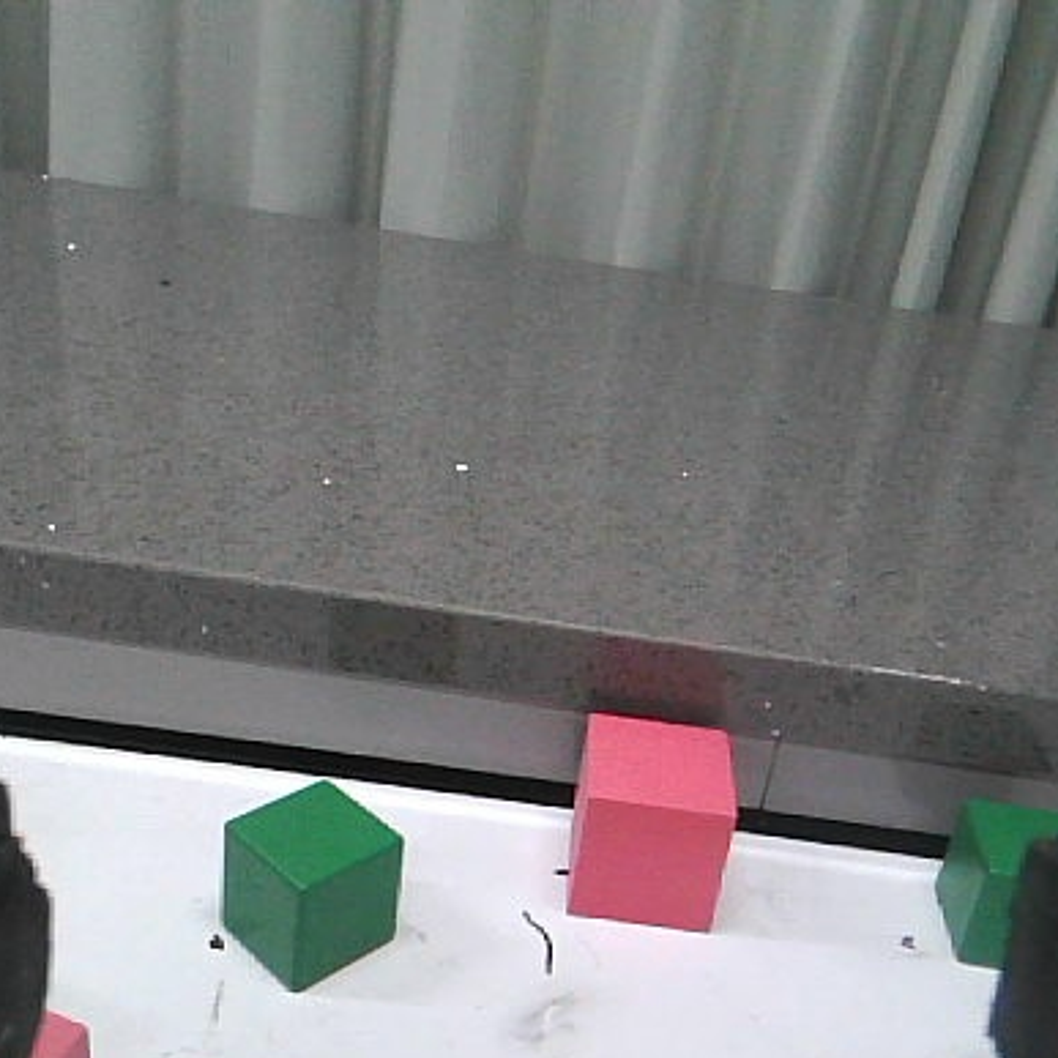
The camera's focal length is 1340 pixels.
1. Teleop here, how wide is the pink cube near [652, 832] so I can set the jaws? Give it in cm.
Approx. 6.2 centimetres
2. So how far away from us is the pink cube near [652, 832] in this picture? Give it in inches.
Approx. 20.6 inches
